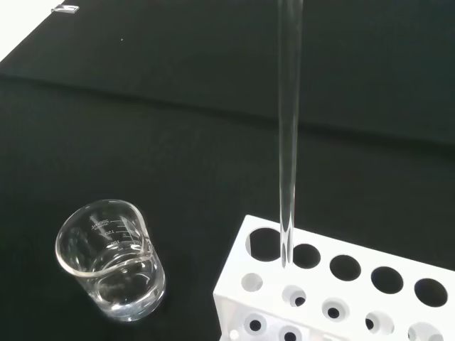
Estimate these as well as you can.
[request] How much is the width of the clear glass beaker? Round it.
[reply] 2 inches
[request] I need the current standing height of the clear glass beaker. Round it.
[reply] 4 inches
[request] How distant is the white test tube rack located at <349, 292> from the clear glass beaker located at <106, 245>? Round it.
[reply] 8 inches
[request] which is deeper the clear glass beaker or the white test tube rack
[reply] the clear glass beaker
